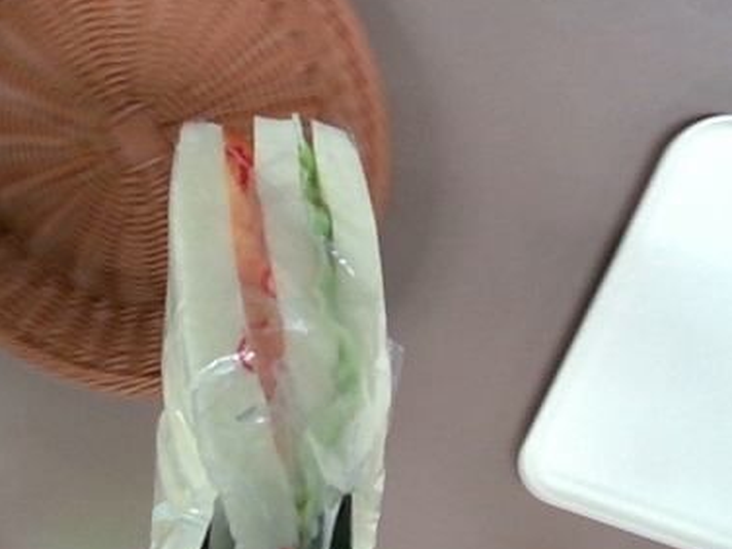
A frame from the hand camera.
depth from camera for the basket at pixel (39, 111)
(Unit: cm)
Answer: 44.4 cm
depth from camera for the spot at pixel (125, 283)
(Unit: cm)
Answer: 47.2 cm
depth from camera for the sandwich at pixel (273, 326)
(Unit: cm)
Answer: 15.2 cm
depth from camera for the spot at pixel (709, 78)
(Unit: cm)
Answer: 40.7 cm
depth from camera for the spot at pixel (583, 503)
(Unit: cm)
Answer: 50.0 cm
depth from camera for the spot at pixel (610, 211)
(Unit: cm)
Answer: 43.8 cm
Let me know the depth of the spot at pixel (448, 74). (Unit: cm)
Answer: 42.2 cm
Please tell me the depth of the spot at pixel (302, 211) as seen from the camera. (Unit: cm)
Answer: 16.6 cm
